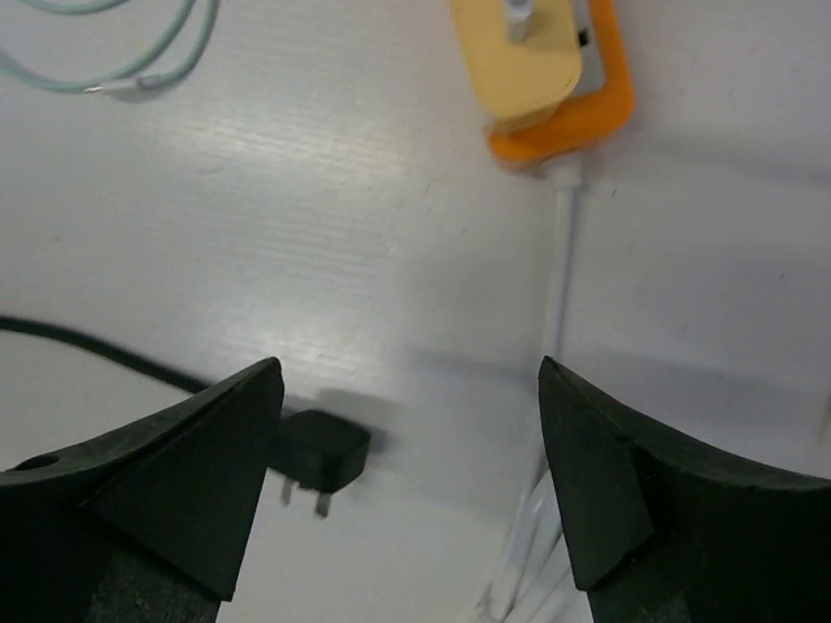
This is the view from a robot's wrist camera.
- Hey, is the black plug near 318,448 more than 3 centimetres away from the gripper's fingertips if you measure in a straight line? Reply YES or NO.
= YES
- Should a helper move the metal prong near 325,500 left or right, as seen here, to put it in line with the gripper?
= right
